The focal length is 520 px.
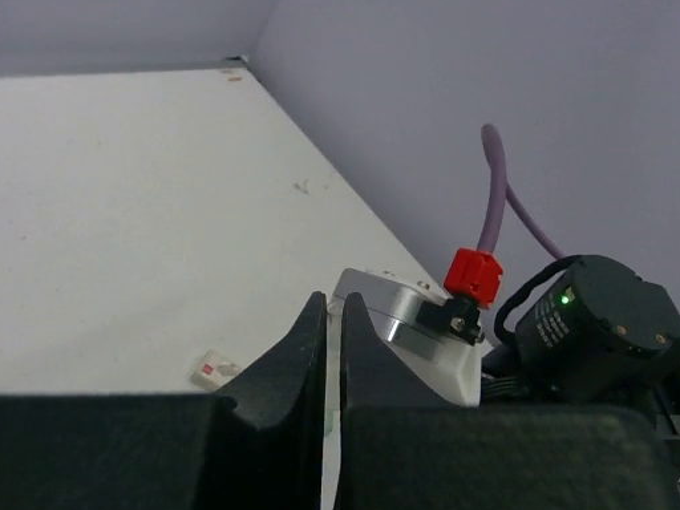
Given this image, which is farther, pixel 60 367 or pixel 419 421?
pixel 60 367

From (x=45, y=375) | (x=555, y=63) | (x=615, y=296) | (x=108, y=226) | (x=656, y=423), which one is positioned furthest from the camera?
(x=555, y=63)

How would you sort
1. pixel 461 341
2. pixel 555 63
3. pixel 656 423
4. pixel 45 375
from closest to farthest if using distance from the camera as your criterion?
pixel 461 341, pixel 656 423, pixel 45 375, pixel 555 63

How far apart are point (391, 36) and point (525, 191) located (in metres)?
0.305

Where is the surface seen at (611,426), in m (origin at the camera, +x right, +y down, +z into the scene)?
(0.018, 0.012, 0.034)

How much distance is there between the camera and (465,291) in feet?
0.650

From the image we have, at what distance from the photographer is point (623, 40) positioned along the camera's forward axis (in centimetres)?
58.9

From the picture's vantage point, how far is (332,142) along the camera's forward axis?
0.882 metres

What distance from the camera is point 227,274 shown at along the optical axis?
1.932ft

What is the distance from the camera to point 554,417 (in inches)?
1.38

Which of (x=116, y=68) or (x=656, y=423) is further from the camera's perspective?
(x=116, y=68)

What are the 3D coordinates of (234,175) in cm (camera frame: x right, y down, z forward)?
(-14.1, -10.6, 69.6)

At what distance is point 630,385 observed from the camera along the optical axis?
0.259 m

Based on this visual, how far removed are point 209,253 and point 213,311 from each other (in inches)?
3.04

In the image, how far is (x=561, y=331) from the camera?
9.52 inches

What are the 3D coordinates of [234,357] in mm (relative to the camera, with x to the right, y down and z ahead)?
(-106, 103, 528)

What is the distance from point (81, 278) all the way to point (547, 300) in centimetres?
42.5

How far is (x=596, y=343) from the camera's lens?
0.751 feet

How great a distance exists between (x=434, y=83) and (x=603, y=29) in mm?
231

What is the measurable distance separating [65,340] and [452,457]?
0.489 metres

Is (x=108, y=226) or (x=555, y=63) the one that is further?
(x=555, y=63)

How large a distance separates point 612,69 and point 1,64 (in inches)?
28.76

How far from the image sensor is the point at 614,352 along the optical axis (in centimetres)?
22.7
